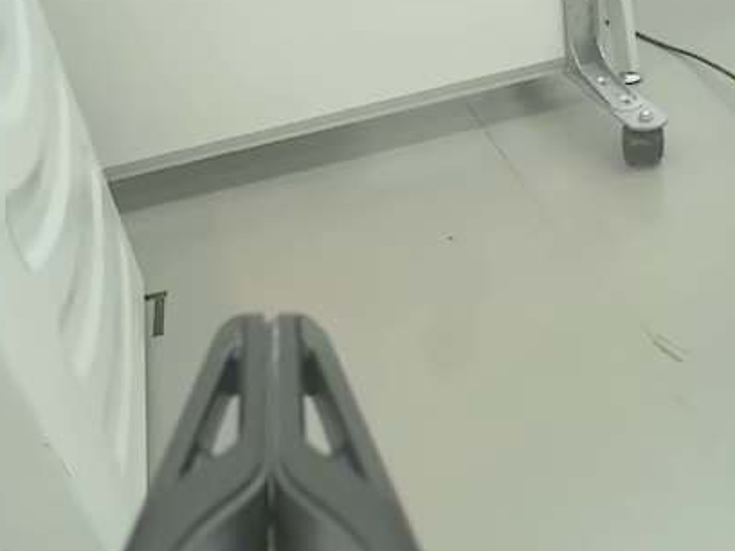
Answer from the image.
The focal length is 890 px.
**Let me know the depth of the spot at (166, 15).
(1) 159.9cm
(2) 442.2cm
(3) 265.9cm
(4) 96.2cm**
4

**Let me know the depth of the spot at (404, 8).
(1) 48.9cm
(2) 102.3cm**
2

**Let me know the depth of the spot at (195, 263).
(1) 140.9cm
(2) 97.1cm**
2

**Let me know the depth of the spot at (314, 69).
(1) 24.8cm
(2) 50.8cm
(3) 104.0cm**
3

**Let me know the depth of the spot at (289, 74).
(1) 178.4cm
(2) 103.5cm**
2

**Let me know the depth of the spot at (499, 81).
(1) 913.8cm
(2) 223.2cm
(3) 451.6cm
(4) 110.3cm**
4

